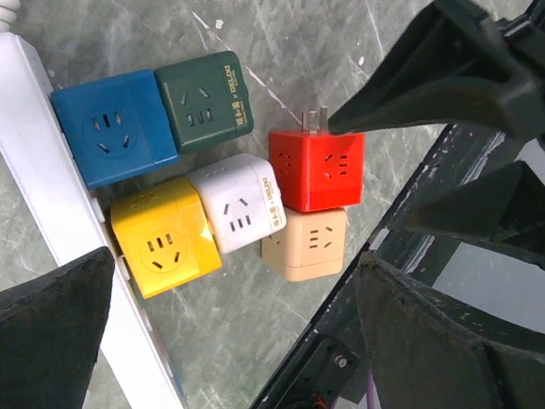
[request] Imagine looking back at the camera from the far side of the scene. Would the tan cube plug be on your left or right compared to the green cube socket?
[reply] left
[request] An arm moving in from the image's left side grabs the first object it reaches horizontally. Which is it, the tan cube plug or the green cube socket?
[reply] the green cube socket
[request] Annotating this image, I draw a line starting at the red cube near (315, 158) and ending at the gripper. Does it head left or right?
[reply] left
